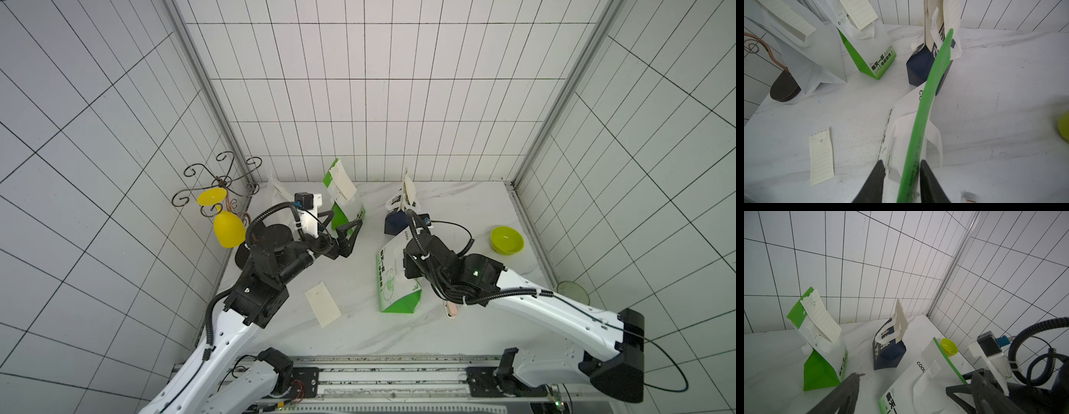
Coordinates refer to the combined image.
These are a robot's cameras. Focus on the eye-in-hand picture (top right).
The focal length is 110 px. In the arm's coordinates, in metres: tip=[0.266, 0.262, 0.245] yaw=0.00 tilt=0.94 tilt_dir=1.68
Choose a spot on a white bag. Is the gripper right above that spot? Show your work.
White bag: pixel (814, 58)
Spot straight below the gripper: (915, 164)
Gap right in the image ~ -0.266 m
Gap up in the image ~ 0.246 m
Image right, in the arm's axes = (cos(yaw), sin(yaw)) = (cos(0.00), sin(0.00)) = (1.000, 0.000)
Image up, in the arm's axes = (-sin(yaw), cos(yaw)) = (0.000, 1.000)
Move = gap right * image right + gap up * image up = -0.266 * (1.000, 0.000) + 0.246 * (0.000, 1.000) = (-0.266, 0.246) m
New position = tip + move = (0.266, 0.262) + (-0.266, 0.246) = (0.000, 0.508) m
Distance to move = sqrt((-0.266)**2 + 0.246**2) = 0.362 m
Lined up (within 0.02 m)? 0.362 >= 0.02, so no
